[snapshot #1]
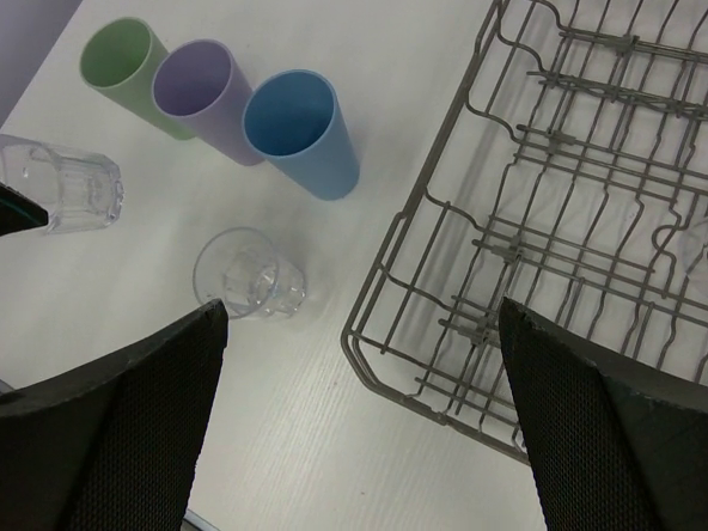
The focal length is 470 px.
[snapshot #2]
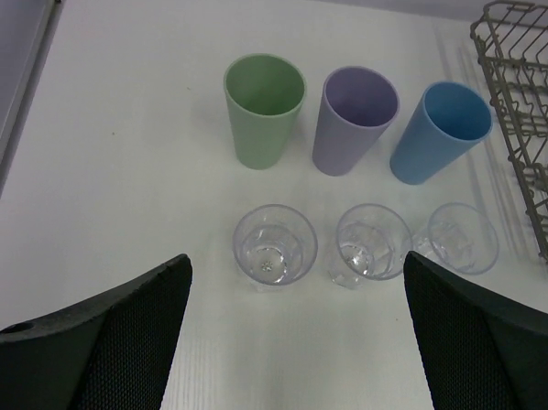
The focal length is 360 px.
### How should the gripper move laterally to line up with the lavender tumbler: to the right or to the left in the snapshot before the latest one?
Left

